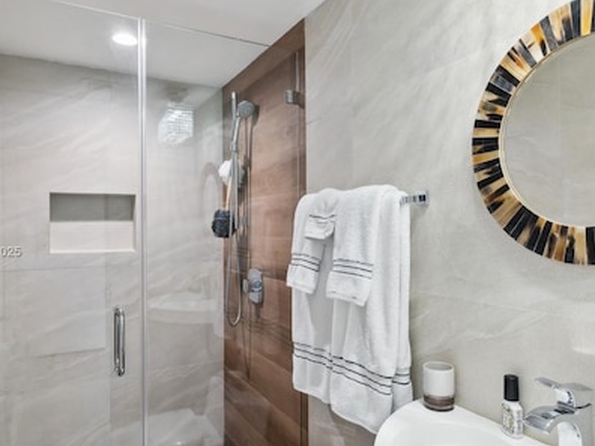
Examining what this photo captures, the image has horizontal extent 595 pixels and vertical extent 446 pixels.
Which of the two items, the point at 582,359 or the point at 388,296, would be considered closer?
the point at 582,359

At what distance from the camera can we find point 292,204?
210 centimetres

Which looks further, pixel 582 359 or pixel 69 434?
pixel 69 434

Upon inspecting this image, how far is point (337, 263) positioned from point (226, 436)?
112 cm

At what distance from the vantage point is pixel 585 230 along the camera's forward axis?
0.98 m

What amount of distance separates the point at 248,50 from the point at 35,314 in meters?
1.42

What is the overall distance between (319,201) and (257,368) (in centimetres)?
89

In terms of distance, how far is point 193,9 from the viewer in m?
2.06

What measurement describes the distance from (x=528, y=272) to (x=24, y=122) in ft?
5.95

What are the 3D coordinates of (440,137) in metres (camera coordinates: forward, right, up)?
(1.37, 0.42, 0.25)

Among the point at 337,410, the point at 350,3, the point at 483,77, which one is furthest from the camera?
the point at 350,3

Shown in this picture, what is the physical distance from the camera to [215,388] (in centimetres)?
205

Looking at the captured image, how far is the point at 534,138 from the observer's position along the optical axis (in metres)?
1.11

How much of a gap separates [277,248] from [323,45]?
88cm

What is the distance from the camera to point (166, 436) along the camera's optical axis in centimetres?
196

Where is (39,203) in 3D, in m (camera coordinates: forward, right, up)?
(1.83, -1.00, 0.07)

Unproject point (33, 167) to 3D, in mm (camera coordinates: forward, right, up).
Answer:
(1827, -1013, 209)

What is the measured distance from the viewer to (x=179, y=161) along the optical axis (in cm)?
198

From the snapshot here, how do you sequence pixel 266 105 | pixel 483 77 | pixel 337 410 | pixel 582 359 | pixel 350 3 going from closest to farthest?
pixel 582 359, pixel 483 77, pixel 337 410, pixel 350 3, pixel 266 105

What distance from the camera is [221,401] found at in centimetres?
207

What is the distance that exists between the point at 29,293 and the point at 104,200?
0.46 meters

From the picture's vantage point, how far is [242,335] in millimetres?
2095

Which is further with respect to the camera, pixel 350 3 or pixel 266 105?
pixel 266 105
